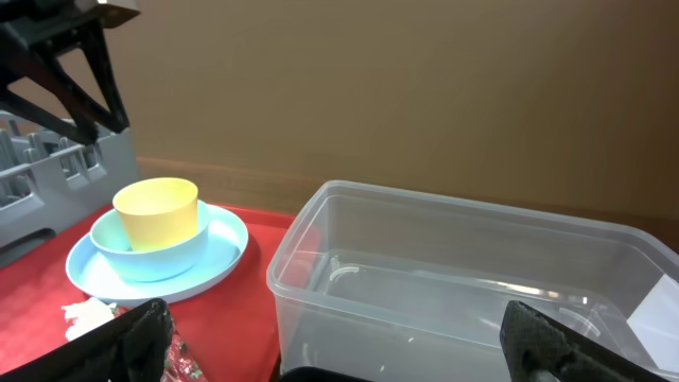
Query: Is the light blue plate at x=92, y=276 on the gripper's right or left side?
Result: Left.
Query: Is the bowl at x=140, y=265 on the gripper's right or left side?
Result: Left.
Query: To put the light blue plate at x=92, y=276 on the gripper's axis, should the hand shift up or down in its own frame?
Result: Down.
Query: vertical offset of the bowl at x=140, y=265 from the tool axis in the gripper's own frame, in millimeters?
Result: Down 129 millimeters.
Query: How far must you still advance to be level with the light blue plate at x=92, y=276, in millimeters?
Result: 207 millimeters.
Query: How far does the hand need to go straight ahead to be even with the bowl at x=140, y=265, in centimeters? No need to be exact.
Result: 19 centimeters.
